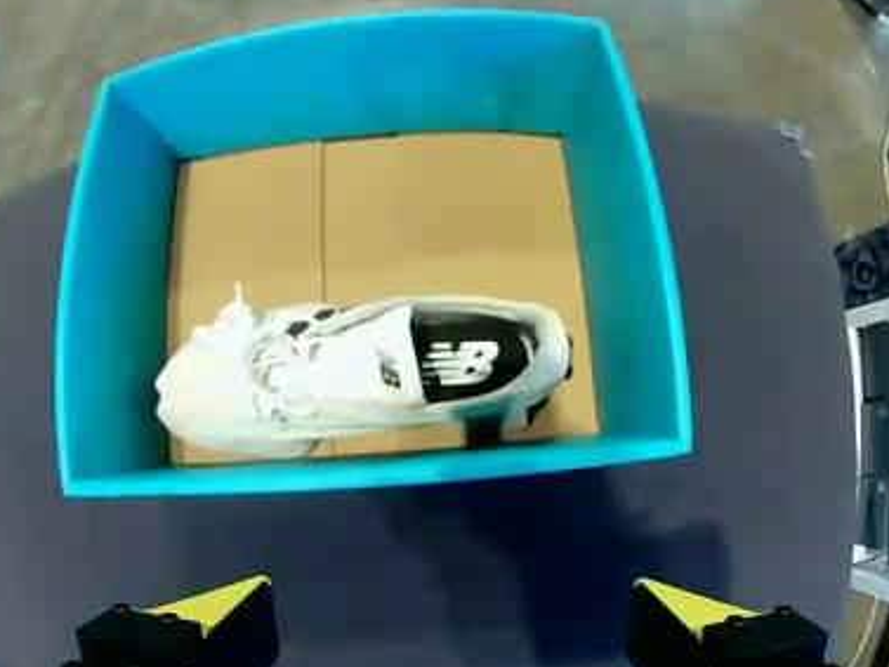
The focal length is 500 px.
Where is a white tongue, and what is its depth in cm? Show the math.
Pixel: (361, 364)
Opposite edges: (358, 323), (369, 402)
Apparent size = sqrt((369 - 358)^2 + (402 - 323)^2) = 80 px
True size ≈ 4.5 cm
Depth = focal length * true size / apparent size = 500 * 4.5 / 80 = 28.1 cm
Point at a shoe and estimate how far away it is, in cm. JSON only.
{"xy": [272, 382], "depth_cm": 28.5}
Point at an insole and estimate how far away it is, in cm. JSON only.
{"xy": [472, 357], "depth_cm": 33.4}
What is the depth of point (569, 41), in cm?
27.6
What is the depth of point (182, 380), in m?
0.30
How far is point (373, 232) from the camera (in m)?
0.39
